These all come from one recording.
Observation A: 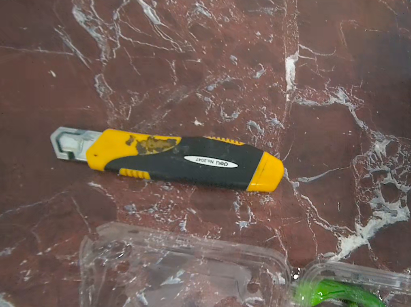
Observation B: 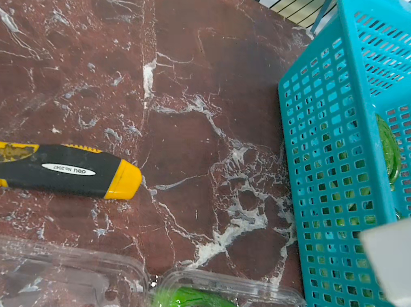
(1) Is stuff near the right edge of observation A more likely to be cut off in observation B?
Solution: no
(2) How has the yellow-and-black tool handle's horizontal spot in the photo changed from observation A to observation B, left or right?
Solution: left
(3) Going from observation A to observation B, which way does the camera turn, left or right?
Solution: right
